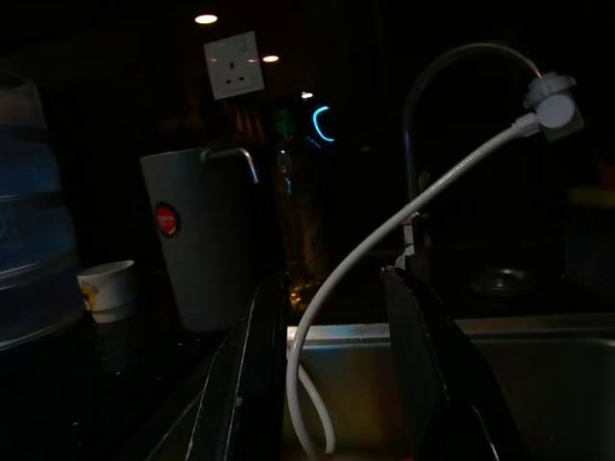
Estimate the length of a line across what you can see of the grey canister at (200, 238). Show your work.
Actual span ≈ 12.4 cm
Endpoints: (162, 248), (253, 225)
Span in the image = √((253 − 162)² + (248 − 225)²) = 94 px
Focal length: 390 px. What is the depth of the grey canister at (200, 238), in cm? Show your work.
Depth = focal length × actual span ÷ span in the image = 390 × 12.4 ÷ 94 = 51.4 cm
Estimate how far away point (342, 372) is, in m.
0.492
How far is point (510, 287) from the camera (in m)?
0.500
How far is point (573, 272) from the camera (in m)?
0.495
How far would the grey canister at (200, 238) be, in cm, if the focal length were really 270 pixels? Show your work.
Depth = focal length × actual span ÷ span in the image = 270 × 12.4 ÷ 94 = 35.6 cm
